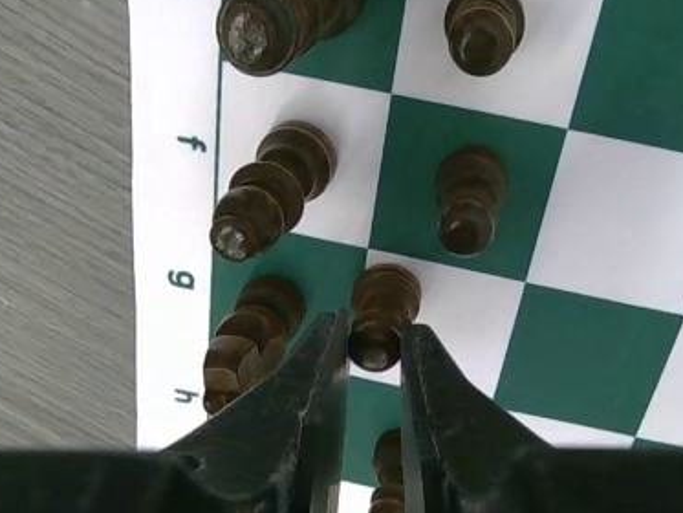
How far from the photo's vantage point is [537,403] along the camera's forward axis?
0.579 feet

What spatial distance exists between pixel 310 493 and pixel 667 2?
10.9cm

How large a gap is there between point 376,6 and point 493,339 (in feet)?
0.27

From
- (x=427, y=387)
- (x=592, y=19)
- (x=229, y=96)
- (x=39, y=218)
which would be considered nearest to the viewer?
(x=427, y=387)

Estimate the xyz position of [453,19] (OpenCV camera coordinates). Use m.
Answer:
(0.019, -0.040, 0.121)

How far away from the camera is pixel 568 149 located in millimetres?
145

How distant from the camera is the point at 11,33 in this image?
16.2cm

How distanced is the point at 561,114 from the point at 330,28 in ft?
0.16

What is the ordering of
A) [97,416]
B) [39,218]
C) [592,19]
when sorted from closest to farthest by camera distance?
1. [592,19]
2. [39,218]
3. [97,416]

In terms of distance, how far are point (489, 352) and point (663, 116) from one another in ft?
0.22

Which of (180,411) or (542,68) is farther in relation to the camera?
(180,411)

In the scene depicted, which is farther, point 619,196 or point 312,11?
point 619,196

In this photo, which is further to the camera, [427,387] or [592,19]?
[592,19]

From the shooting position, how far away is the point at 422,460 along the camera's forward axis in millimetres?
76

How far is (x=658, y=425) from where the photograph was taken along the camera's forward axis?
172mm

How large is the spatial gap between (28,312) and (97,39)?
8.1 centimetres

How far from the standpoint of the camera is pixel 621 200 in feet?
0.48

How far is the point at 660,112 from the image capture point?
13.8cm

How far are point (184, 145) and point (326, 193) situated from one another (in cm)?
3.4

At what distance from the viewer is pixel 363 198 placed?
0.16 m

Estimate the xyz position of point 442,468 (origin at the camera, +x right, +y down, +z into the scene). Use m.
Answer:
(0.010, 0.021, 0.073)

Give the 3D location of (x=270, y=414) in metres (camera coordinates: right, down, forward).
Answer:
(-0.009, 0.020, 0.093)

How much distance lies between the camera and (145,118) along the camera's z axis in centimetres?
16.3
